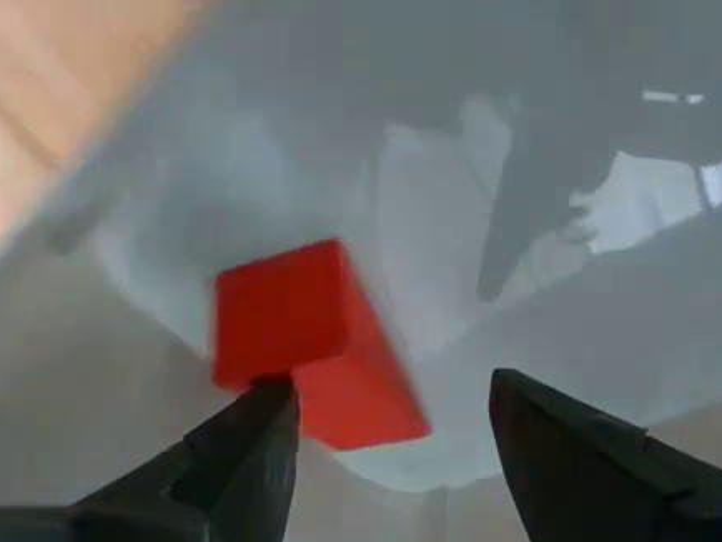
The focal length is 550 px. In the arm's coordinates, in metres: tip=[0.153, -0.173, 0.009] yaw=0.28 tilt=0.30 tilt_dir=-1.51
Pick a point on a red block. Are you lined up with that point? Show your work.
Red block: at (310, 341)
Going straight down, the gripper lands at: (404, 324)
Error right in the picture ~ -0.019 m
Error up in the picture ~ 0.012 m, ignoring height (the point only appears below the landing spot because of the viewpoint)
Picture right, in the arm's axes = (cos(yaw), sin(yaw)) = (cos(0.28), sin(0.28)) = (0.961, 0.276)
Picture up, in the arm's axes = (-sin(yaw), cos(yaw)) = (-0.276, 0.961)
Move = error right * picture right + error up * picture up = -0.019 * (0.961, 0.276) + 0.012 * (-0.276, 0.961) = (-0.022, 0.006) m
New position = tip + move = (0.153, -0.173) + (-0.022, 0.006) = (0.131, -0.167) m
Distance to move = sqrt((-0.022)**2 + 0.006**2) = 0.023 m
Lined up (within 0.02 m)? 0.023 >= 0.02, so no
